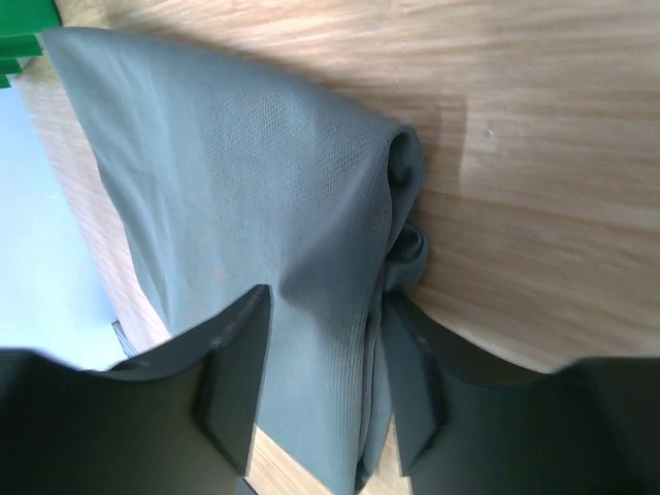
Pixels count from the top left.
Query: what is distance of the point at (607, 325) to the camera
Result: About 9.7 cm.
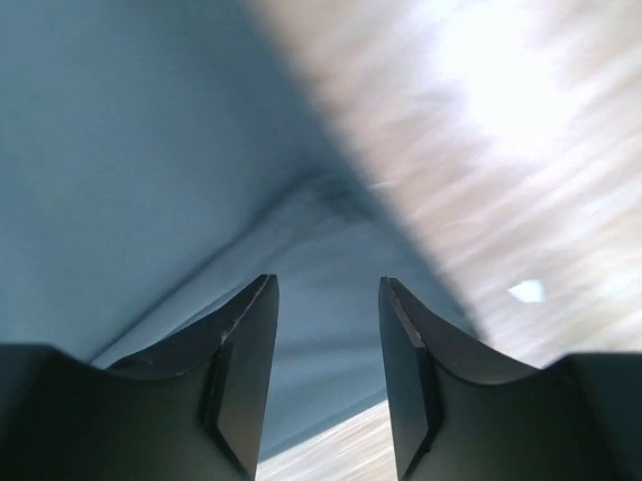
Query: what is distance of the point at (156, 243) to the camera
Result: About 19.7 cm.
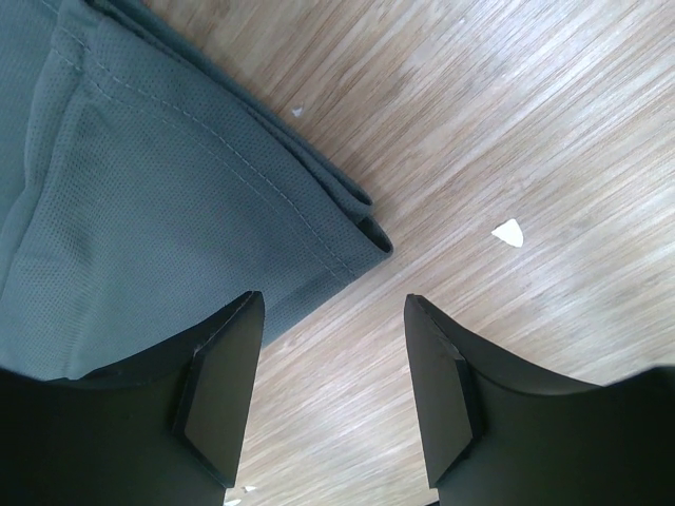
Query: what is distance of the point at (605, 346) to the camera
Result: About 19.0 cm.
